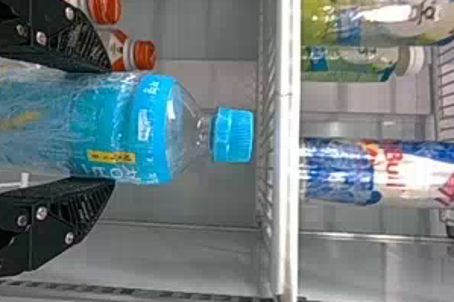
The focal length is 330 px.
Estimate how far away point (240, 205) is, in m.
0.54
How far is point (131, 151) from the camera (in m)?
0.18
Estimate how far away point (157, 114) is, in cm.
17.7
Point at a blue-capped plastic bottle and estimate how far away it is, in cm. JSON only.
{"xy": [116, 126], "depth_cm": 17.4}
